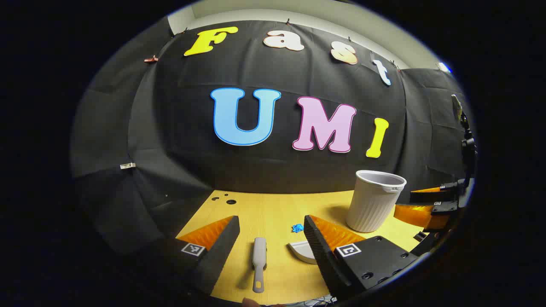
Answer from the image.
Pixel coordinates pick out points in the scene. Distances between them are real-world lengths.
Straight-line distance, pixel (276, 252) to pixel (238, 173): 457 millimetres.
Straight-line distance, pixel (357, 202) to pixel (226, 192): 638 millimetres.
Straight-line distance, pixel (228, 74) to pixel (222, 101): 154 millimetres.
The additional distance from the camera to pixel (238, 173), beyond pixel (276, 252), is 351 millimetres.
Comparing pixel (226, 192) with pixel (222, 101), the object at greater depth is pixel (226, 192).
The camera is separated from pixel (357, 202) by 397 millimetres.
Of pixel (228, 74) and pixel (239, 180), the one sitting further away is pixel (239, 180).
